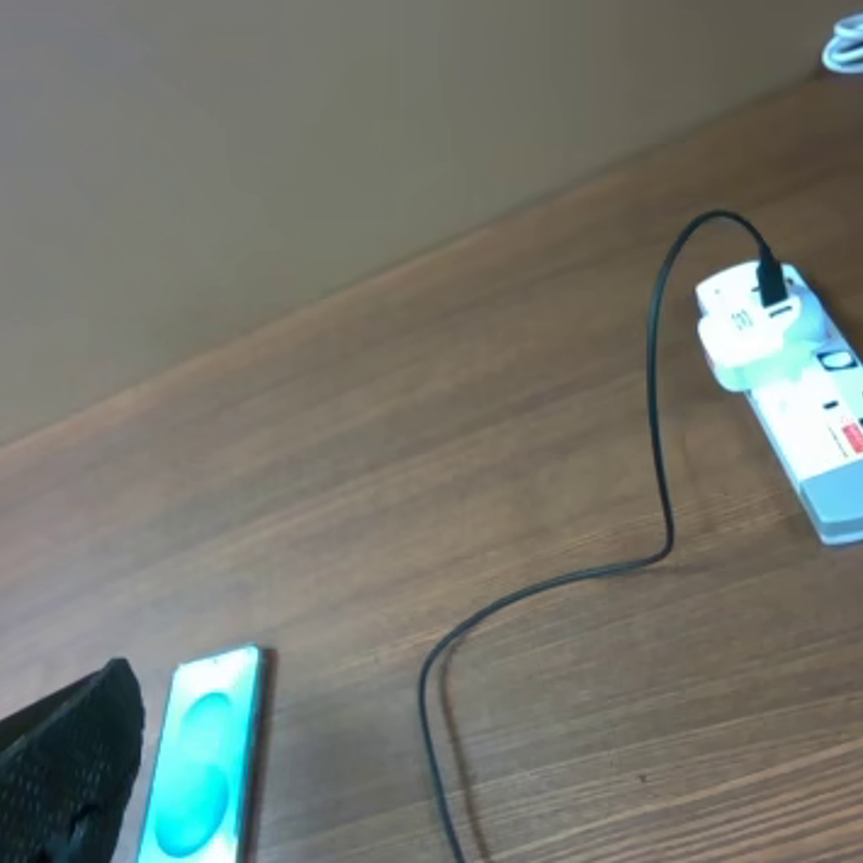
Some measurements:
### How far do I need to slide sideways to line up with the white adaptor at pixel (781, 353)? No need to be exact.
Right by 0.15 m.

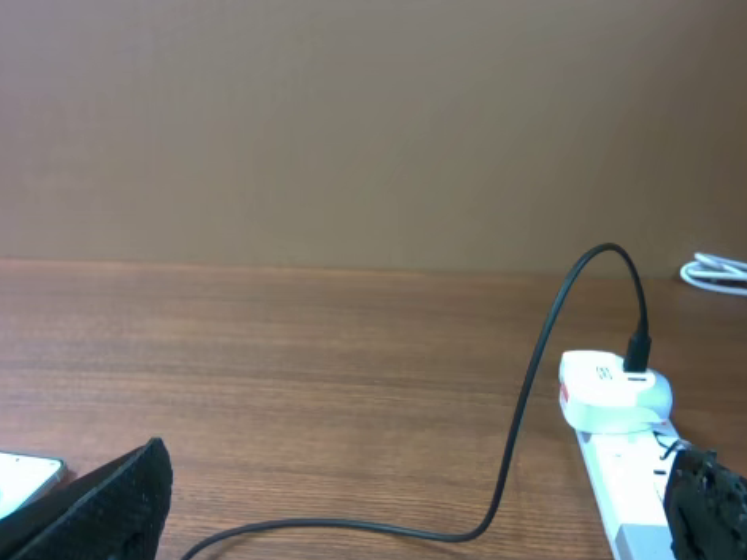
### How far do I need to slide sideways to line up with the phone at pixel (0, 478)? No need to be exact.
Left by 0.26 m.

